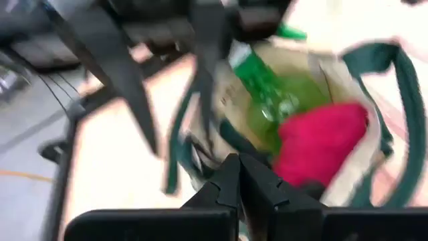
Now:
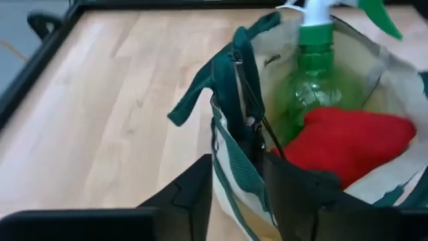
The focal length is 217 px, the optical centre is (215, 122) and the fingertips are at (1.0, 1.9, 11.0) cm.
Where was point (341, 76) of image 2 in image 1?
[288, 82]
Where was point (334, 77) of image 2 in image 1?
[284, 86]
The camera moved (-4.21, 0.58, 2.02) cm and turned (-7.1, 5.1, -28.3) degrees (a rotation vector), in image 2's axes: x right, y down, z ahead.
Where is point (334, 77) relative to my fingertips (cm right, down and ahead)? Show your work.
Match in image 1: (284, 86)
Lens distortion: small
Without the rotation = (284, 86) rotated by (7.1, -5.1, 28.3) degrees = (280, 93)
Shift in x = 280 - 334 = -54 px
Pixels from centre = 280 - 215 = 65 px
Depth = (focal length * move right - pixels from centre * move ahead) / shift = (217 * (-4.21) - 65 * 2.02) / (-54) = (-913.57 - 131.3) / (-54) = -1044.87 / (-54) = 19.3 cm
Right of the camera = (x - centre x) * depth / focal length = (334 - 215) * 19.3 / 217 = 10.6 cm
Down from the camera = (y - centre y) * depth / focal length = (77 - 122) * 19.3 / 217 = -4.0 cm
From the fingertips = (right, down, depth) - fingertips = (10.6, -4.0, 19.3) - (1.0, 1.9, 11.0) = (9.6, -5.9, 8.3) cm
Between the fingers? no
